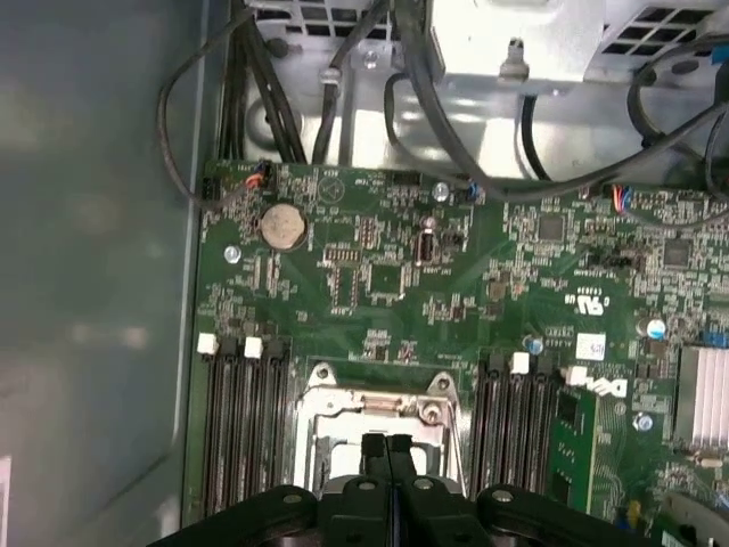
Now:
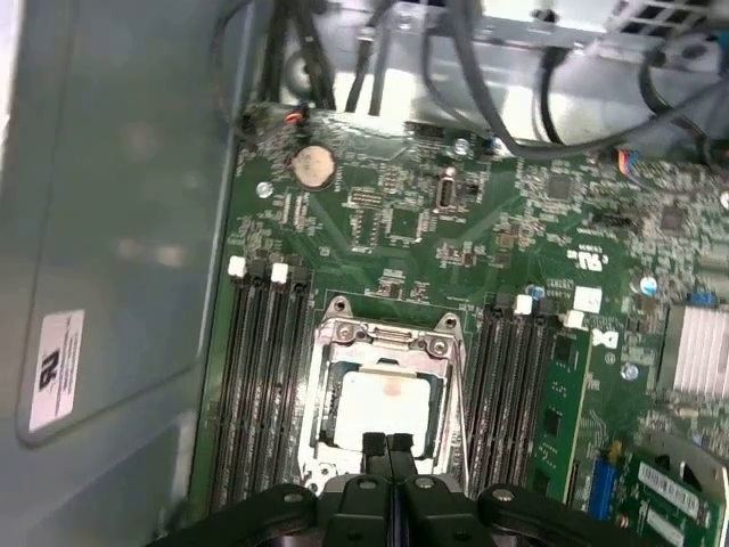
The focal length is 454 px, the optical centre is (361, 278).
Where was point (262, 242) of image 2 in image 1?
[234, 310]
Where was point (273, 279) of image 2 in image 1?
[247, 355]
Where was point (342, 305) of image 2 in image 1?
[325, 372]
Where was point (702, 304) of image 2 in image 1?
[717, 344]
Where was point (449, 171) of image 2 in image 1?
[428, 222]
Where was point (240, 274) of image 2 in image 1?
[211, 351]
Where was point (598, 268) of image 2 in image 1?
[599, 311]
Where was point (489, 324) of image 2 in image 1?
[485, 383]
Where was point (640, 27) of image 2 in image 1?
[625, 49]
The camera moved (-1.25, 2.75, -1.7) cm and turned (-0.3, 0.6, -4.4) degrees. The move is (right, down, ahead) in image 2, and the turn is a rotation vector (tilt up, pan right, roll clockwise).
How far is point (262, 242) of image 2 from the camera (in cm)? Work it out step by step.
Match in image 1: (234, 310)
Lens distortion: small
With the camera's turn undone = (234, 310) rotated by (0.3, -0.6, 4.4) degrees = (227, 298)
Disparity in y = 298 - 242 = 56 px
Pixels from centre = 298 - 278 = 20 px
Depth = (focal length · move down - pixels from centre · move ahead) / disparity = (454 · 2.75 - 20 · (-1.7)) / 56 = (1248.5 - (-34)) / 56 = 1282.5 / 56 = 22.9 cm
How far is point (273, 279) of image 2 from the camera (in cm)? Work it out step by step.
Match in image 1: (247, 355)
Lens distortion: small
With the camera's turn undone = (247, 355) rotated by (0.3, -0.6, 4.4) degrees = (237, 344)
Disparity in y = 344 - 279 = 65 px
Pixels from centre = 344 - 278 = 66 px
Depth = (focal length · move down - pixels from centre · move ahead) / disparity = (454 · 2.75 - 66 · (-1.7)) / 65 = (1248.5 - (-112.2)) / 65 = 1360.7 / 65 = 20.9 cm
